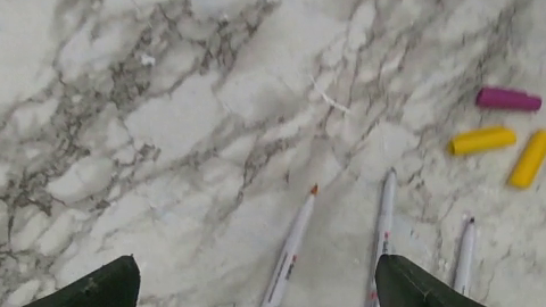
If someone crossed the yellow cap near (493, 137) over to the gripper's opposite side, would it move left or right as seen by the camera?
Left
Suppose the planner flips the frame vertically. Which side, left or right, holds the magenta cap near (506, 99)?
Right
